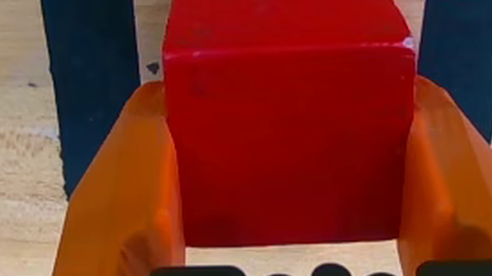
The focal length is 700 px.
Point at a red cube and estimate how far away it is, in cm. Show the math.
Location: (287, 59)
Edge pixels: (168, 110), (412, 99)
Size in pixels = √((412 - 168)² + (110 - 99)²) = 244 px
True size ≈ 3.9 cm
Distance = focal length × true size / size in pixels = 700 × 3.9 / 244 = 11.2 cm
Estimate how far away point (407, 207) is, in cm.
11.7
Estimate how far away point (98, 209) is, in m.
0.102
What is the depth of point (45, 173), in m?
0.171
